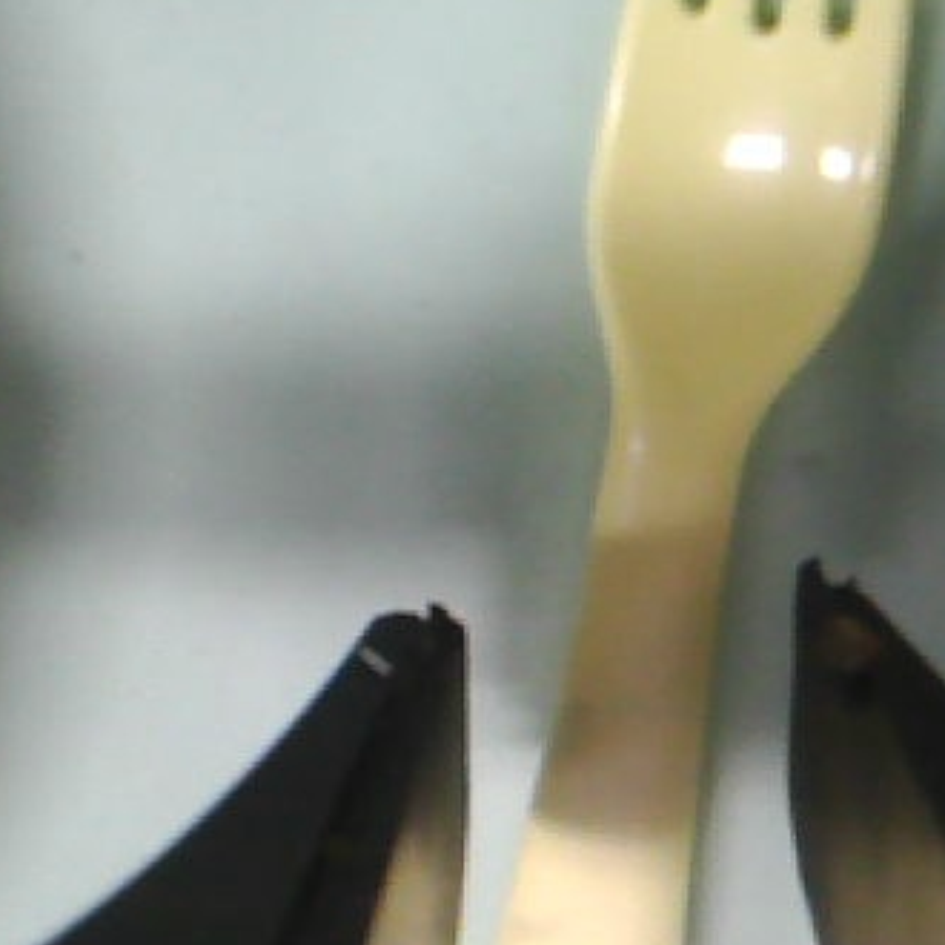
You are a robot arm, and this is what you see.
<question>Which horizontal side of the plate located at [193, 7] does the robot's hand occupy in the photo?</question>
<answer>Right.</answer>
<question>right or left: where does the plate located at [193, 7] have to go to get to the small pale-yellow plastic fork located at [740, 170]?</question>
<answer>Right.</answer>
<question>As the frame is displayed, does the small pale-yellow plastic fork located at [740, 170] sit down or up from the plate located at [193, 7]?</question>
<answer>Down.</answer>
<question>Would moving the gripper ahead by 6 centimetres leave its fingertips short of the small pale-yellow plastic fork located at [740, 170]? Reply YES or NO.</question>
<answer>NO.</answer>
